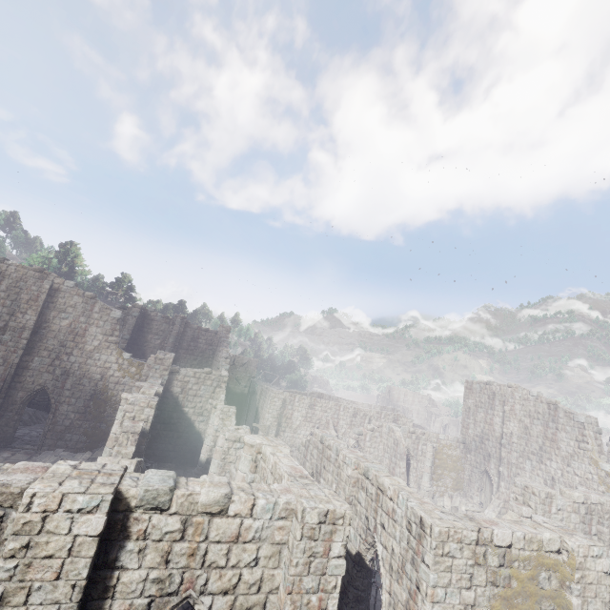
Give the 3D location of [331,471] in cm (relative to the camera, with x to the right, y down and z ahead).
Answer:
(127, 806, 1477)

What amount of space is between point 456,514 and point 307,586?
16.5 ft

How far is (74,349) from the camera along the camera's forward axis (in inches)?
874

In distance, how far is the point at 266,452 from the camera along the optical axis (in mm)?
10516

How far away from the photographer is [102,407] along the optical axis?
22.4m

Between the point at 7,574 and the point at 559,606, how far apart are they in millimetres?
13182

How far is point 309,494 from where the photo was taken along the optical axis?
7266mm

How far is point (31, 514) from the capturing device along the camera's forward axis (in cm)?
500

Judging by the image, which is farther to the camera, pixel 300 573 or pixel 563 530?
pixel 563 530

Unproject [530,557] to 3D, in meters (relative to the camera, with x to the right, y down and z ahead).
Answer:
(6.36, 7.12, 8.61)

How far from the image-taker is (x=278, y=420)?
1162 inches

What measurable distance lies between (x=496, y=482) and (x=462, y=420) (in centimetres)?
610

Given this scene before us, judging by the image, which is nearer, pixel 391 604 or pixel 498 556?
pixel 498 556

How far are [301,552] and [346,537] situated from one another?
1087 mm

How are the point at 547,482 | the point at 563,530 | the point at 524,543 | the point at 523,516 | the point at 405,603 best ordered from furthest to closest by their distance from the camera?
the point at 547,482
the point at 523,516
the point at 563,530
the point at 524,543
the point at 405,603

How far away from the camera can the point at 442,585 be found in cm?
755

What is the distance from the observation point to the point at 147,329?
32469 millimetres

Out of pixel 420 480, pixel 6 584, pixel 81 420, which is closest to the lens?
pixel 6 584

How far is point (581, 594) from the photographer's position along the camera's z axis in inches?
337

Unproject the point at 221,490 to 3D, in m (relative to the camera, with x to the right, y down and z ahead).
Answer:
(-1.76, 3.91, 6.43)

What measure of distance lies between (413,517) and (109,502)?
24.9 ft

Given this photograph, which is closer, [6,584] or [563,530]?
[6,584]

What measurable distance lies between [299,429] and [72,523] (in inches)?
1042
